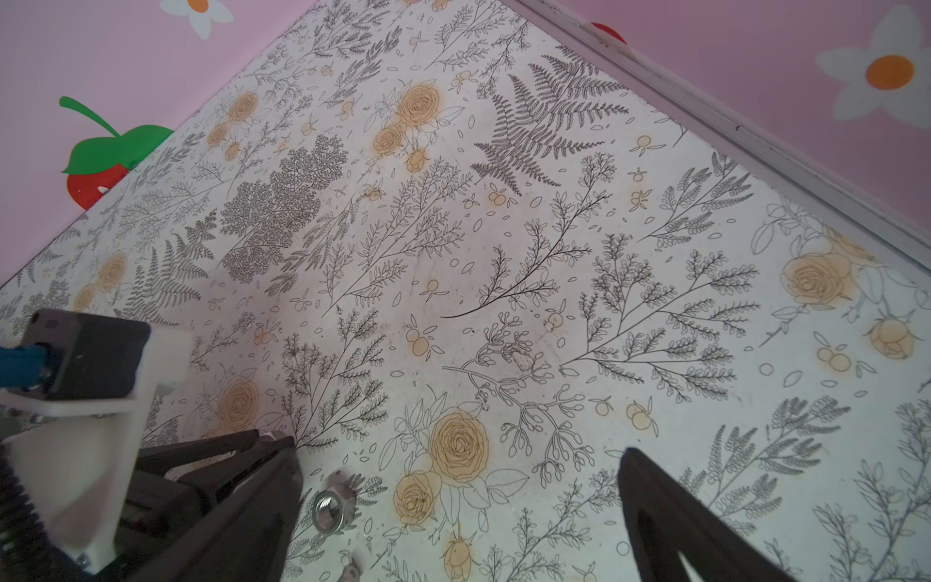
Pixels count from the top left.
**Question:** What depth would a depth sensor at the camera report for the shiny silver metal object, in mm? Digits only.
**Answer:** 216

